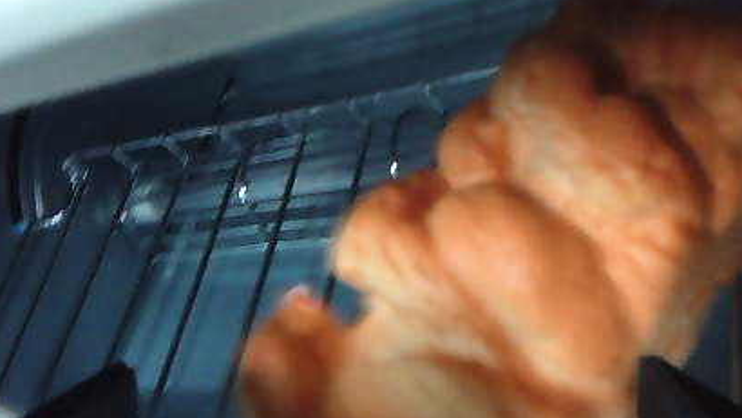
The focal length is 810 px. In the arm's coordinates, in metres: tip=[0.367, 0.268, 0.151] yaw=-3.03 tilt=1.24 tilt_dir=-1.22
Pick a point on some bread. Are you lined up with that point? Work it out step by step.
Bread: at (552, 285)
Where the gripper would land if lowered straight down: (392, 387)
Gap right in the image ~ 0.029 m
Gap up in the image ~ 0.005 m
Image right, in the arm's axes = (cos(yaw), sin(yaw)) = (cos(-3.03), sin(-3.03)) = (-0.994, -0.111)
Image up, in the arm's axes = (-sin(yaw), cos(yaw)) = (0.111, -0.994)
Move = gap right * image right + gap up * image up = 0.029 * (-0.994, -0.111) + 0.005 * (0.111, -0.994) = (-0.028, -0.008) m
Goal = tip + move = (0.367, 0.268) + (-0.028, -0.008) = (0.339, 0.260) m
Distance to move = sqrt((-0.028)**2 + (-0.008)**2) = 0.029 m
Lined up (within 0.02 m)? 0.029 >= 0.02, so no
